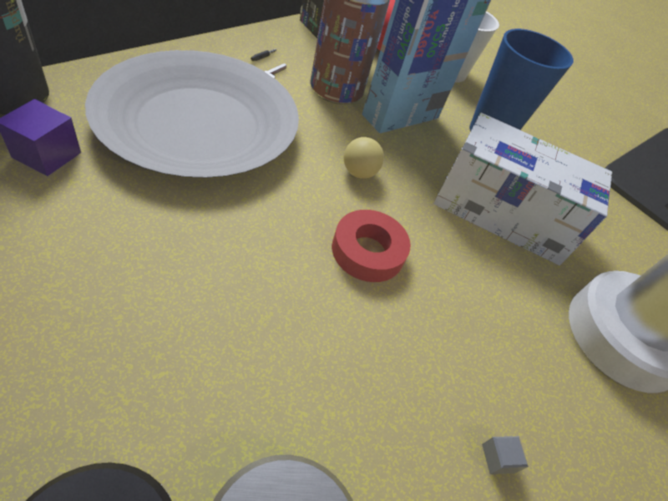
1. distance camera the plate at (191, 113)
From the viewpoint of this photo, the plate at (191, 113) is 47.6 centimetres away.
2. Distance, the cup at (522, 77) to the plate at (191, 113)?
The 3D distance between the cup at (522, 77) and the plate at (191, 113) comes to 33.9 centimetres.
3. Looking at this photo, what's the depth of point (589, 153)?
The z-distance from the camera to point (589, 153) is 58.7 centimetres.
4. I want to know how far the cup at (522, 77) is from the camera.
Seen from the camera, the cup at (522, 77) lies at a depth of 47.6 centimetres.
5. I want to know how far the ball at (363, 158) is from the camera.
The camera sees the ball at (363, 158) at a depth of 44.2 centimetres.
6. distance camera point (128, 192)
The distance between the lens and point (128, 192) is 40.1 centimetres.
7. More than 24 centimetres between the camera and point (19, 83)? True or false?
true
